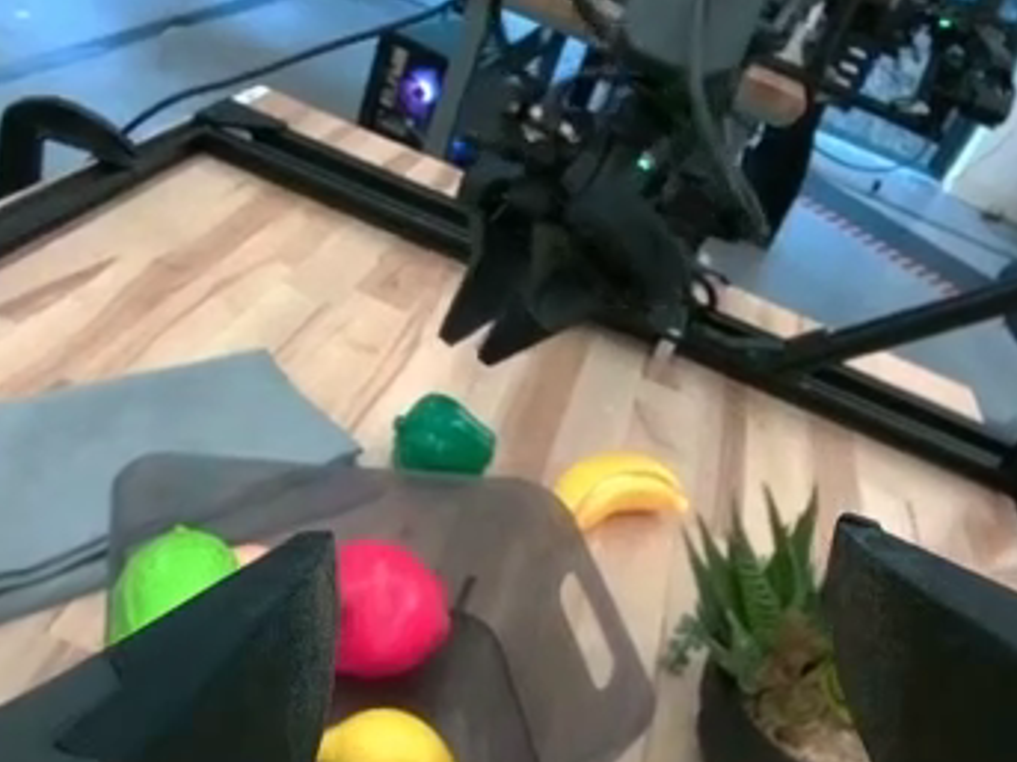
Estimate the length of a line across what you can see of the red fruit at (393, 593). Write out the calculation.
Physical size ≈ 5.3 cm
Edge pixels: (392, 675), (395, 547)
Size in the image = √((395 − 392)² + (675 − 547)²) = 128 px
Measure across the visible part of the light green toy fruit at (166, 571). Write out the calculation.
Physical size ≈ 4.4 cm
Edge pixels: (110, 606), (219, 539)
Size in the image = √((219 − 110)² + (606 − 539)²) = 128 px
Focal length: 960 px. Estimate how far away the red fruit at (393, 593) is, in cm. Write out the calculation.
Depth = focal length × physical size / size in the image = 960 × 5.3 / 128 = 39.8 cm
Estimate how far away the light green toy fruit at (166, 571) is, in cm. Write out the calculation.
Depth = focal length × physical size / size in the image = 960 × 4.4 / 128 = 33.0 cm
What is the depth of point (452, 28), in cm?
274.8
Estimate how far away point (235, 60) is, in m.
3.46
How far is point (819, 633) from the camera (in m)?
0.40
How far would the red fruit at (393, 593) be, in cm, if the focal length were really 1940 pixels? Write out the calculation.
Depth = focal length × physical size / size in the image = 1940 × 5.3 / 128 = 80.3 cm
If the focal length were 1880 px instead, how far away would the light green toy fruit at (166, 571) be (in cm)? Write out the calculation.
Depth = focal length × physical size / size in the image = 1880 × 4.4 / 128 = 64.6 cm
